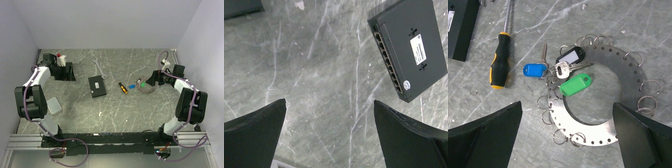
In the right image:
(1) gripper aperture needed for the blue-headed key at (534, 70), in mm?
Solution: 22
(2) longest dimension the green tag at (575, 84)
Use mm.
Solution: 49
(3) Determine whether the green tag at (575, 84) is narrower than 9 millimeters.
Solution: no
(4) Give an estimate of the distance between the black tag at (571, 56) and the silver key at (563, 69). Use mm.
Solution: 22
